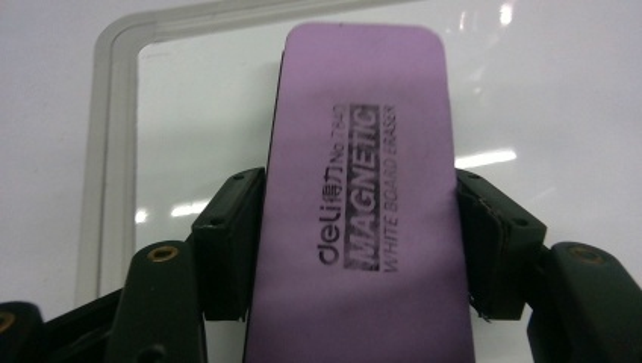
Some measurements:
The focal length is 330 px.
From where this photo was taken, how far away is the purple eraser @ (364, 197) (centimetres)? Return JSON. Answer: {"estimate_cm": 8.2}
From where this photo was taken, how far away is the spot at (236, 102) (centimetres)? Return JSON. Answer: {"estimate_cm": 12.9}
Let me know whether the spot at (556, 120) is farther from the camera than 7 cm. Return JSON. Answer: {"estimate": true}
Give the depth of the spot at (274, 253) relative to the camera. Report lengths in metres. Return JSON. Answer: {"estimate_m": 0.078}
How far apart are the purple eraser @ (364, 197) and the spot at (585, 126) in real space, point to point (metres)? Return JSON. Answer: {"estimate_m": 0.100}
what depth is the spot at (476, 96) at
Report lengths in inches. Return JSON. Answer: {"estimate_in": 5.0}
